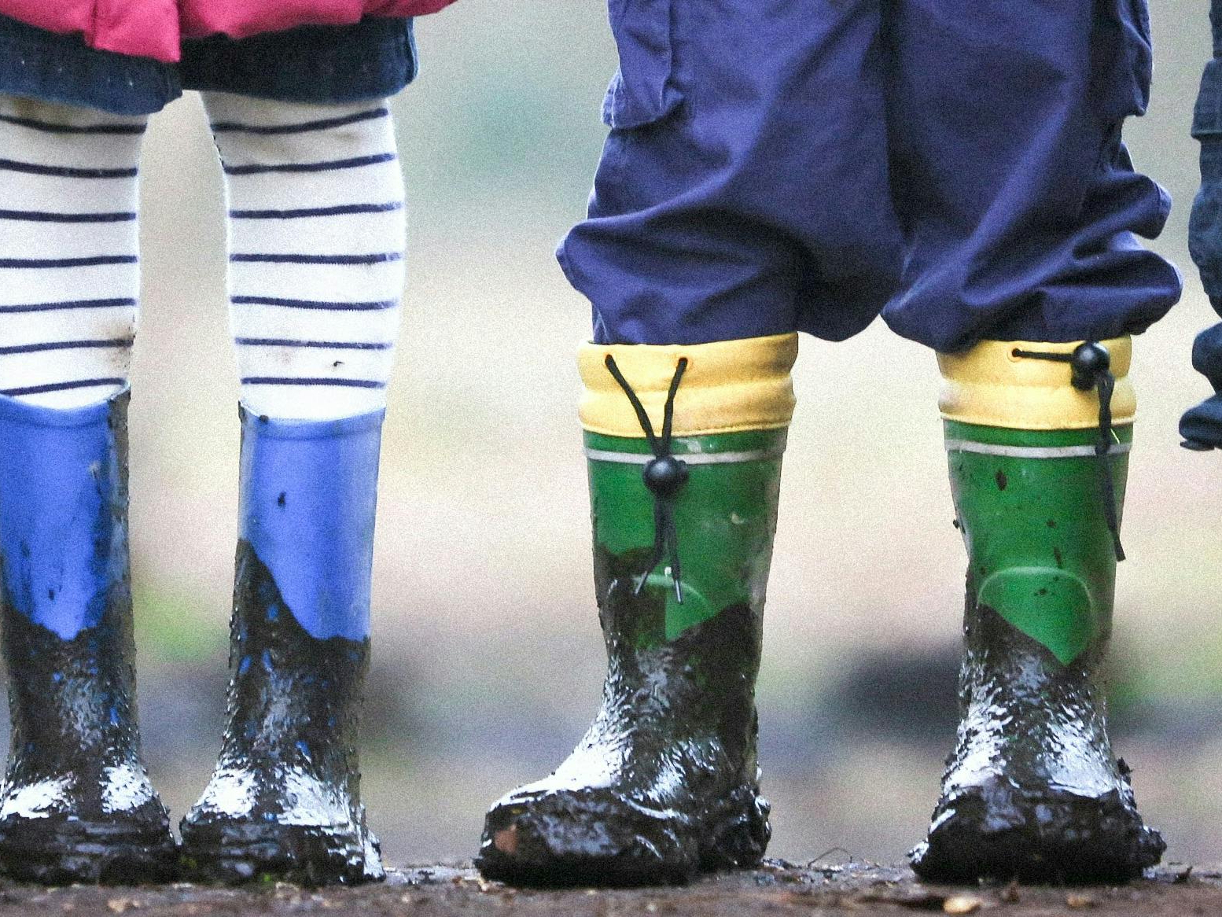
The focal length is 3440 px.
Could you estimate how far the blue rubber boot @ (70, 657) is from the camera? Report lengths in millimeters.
1694 millimeters

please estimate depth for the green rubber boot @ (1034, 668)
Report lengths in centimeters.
167.5 centimeters

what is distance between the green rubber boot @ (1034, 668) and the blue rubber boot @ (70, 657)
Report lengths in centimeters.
47.3 centimeters

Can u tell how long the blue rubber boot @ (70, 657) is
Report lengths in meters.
0.232 meters

